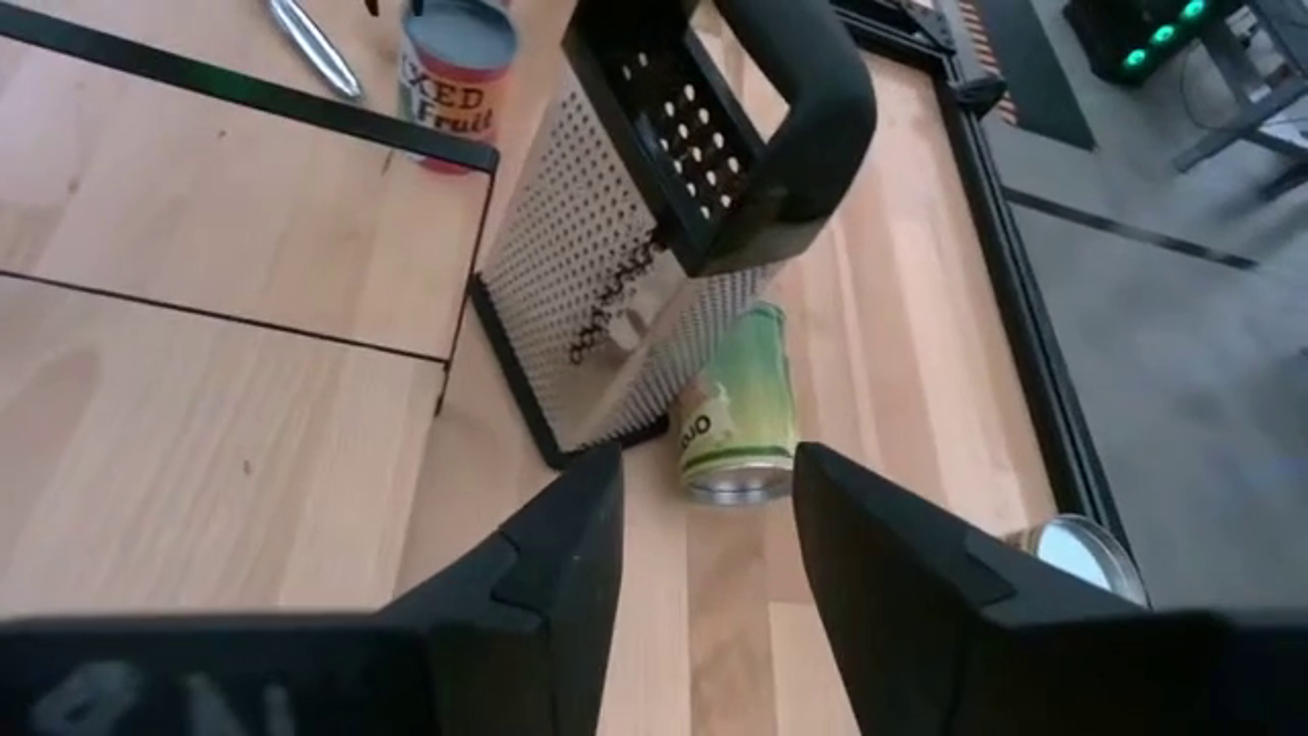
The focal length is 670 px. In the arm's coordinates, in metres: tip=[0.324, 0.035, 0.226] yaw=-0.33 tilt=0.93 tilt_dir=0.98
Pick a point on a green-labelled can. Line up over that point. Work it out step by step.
Green-labelled can: at (736, 411)
Going straight down, the gripper lands at: (507, 654)
Gap right in the picture ≈ 0.094 m
Gap up in the picture ≈ 0.111 m
Picture right, in the arm's axes = (cos(yaw), sin(yaw)) = (cos(-0.33), sin(-0.33)) = (0.946, -0.324)
Picture up, in the arm's axes = (-sin(yaw), cos(yaw)) = (0.324, 0.946)
Move = gap right × picture right + gap up × picture up = 0.094 × (0.946, -0.324) + 0.111 × (0.324, 0.946) = (0.125, 0.075) m
Target = tip + move = (0.324, 0.035) + (0.125, 0.075) = (0.449, 0.110) m
Length of the move = √(0.125² + 0.075²) = 0.146 m
Already lined up (within 0.02 m)? 0.146 ≥ 0.02, so no
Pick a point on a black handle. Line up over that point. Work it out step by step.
Black handle: at (814, 107)
Going straight down, the gripper lands at: (507, 654)
Gap right in the picture ≈ 0.037 m
Gap up in the picture ≈ 0.114 m
Picture right, in the arm's axes = (cos(yaw), sin(yaw)) = (cos(-0.33), sin(-0.33)) = (0.946, -0.324)
Picture up, in the arm's axes = (-sin(yaw), cos(yaw)) = (0.324, 0.946)
Move = gap right × picture right + gap up × picture up = 0.037 × (0.946, -0.324) + 0.114 × (0.324, 0.946) = (0.072, 0.096) m
Target = tip + move = (0.324, 0.035) + (0.072, 0.096) = (0.396, 0.131) m
Length of the move = √(0.072² + 0.096²) = 0.120 m
Already lined up (within 0.02 m)? 0.120 ≥ 0.02, so no
